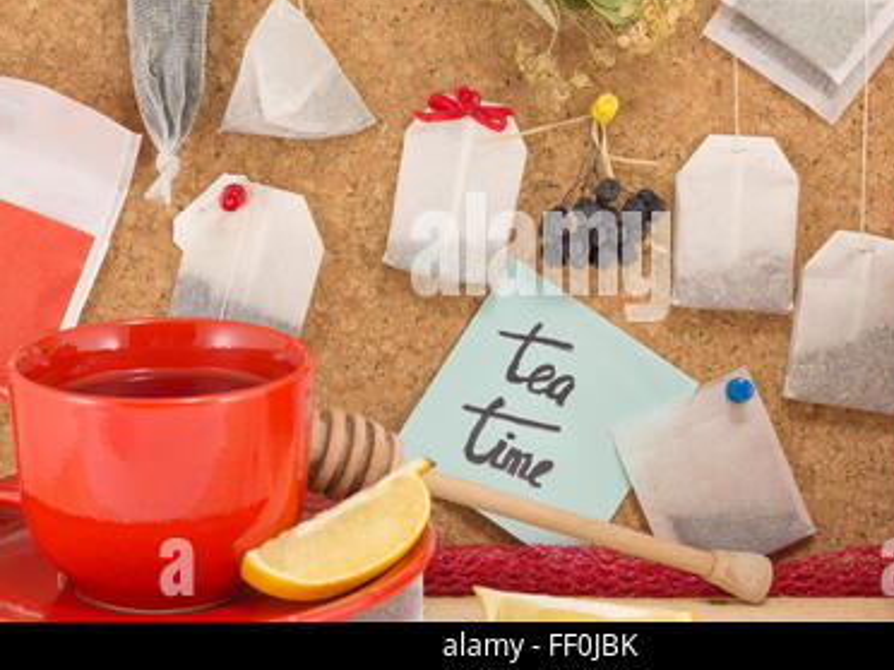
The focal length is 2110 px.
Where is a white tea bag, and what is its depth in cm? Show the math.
Location: (455, 195)
Opposite edges: (431, 279), (479, 97)
Size in the image = √((479 − 431)² + (279 − 97)²) = 188 px
True size ≈ 6.3 cm
Distance from the camera = focal length × true size ÷ size in the image = 2110 × 6.3 ÷ 188 = 70.7 cm
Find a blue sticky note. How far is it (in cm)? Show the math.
Location: (541, 402)
Opposite edges: (407, 452), (662, 359)
Size in the image = √((662 − 407)² + (452 − 359)²) = 271 px
True size ≈ 9.2 cm
Distance from the camera = focal length × true size ÷ size in the image = 2110 × 9.2 ÷ 271 = 71.6 cm
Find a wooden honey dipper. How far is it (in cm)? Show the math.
Location: (380, 452)
Opposite edges: (313, 443), (770, 582)
Size in the image = √((770 − 313)² + (582 − 443)²) = 478 px
True size ≈ 14.9 cm
Distance from the camera = focal length × true size ÷ size in the image = 2110 × 14.9 ÷ 478 = 65.8 cm
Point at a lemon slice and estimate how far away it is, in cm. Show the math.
Location: (568, 608)
Opposite edges: (481, 603), (698, 618)
Size in the image = √((698 − 481)² + (618 − 603)²) = 218 px
True size ≈ 6.1 cm
Distance from the camera = focal length × true size ÷ size in the image = 2110 × 6.1 ÷ 218 = 59.0 cm
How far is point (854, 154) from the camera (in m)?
0.712
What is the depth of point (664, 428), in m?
0.719
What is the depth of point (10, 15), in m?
0.690
